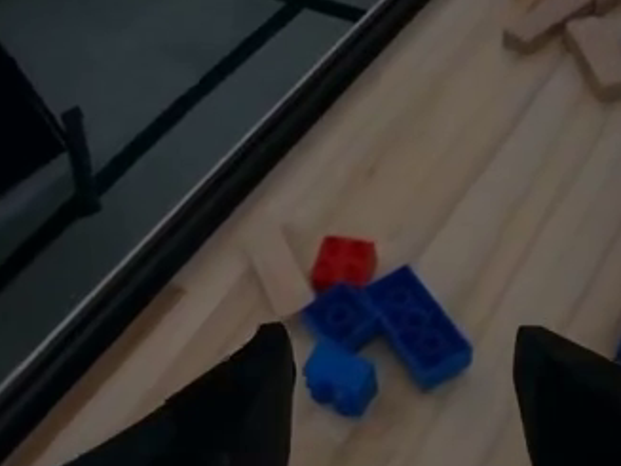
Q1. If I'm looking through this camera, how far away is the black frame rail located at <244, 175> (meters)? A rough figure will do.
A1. 0.43 meters.

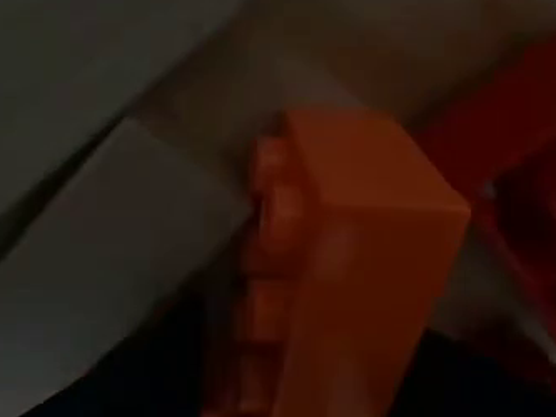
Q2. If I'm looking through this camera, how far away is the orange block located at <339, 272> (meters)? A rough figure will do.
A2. 0.07 meters.

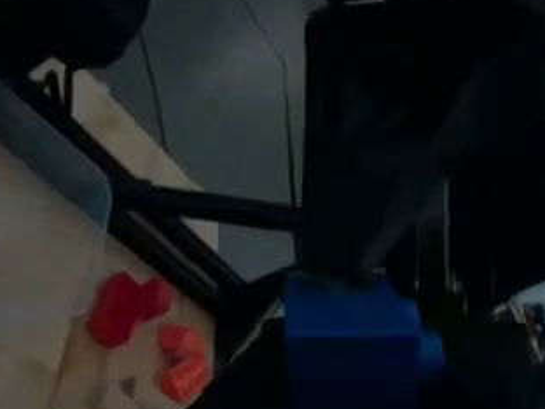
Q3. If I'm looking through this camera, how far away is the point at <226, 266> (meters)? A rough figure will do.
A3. 0.66 meters.

